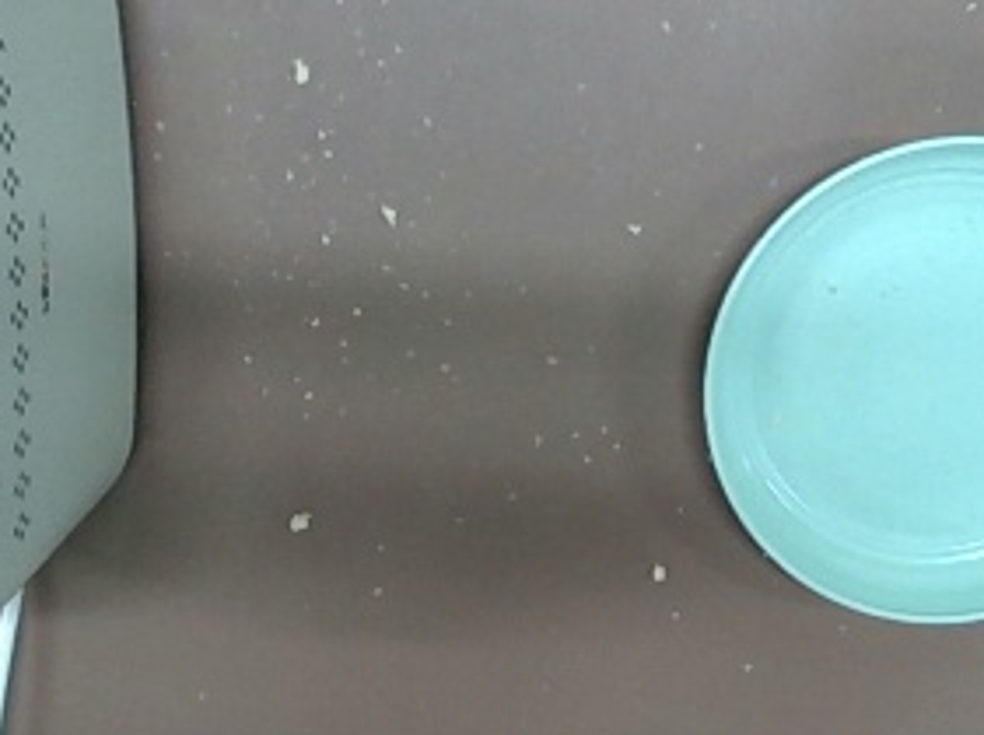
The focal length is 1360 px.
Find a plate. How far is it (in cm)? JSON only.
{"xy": [957, 369], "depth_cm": 54.9}
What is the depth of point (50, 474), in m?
0.44
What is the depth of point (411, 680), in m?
0.58
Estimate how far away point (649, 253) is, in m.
0.55
